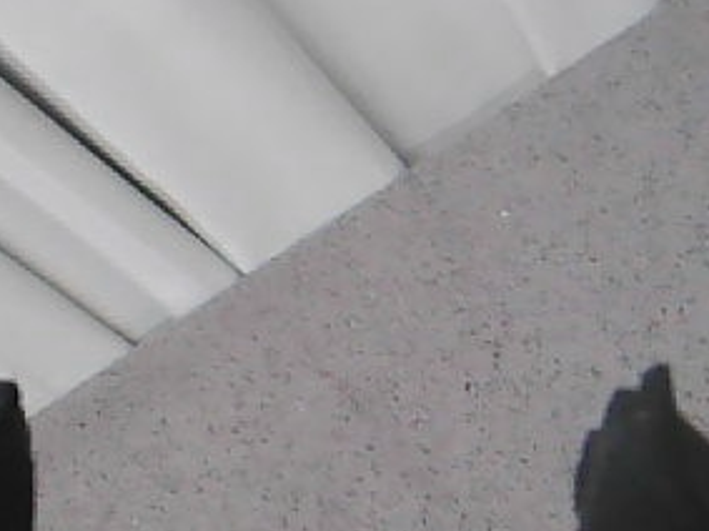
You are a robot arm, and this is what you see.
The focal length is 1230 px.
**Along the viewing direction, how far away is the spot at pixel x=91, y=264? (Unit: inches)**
Around 24.4 in.

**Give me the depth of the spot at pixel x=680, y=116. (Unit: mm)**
Maybe 584 mm.

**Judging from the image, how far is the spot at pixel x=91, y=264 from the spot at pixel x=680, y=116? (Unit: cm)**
29.6 cm or so.

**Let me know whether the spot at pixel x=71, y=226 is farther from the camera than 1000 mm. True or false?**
False.

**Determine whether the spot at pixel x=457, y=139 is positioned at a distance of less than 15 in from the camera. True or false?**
False.

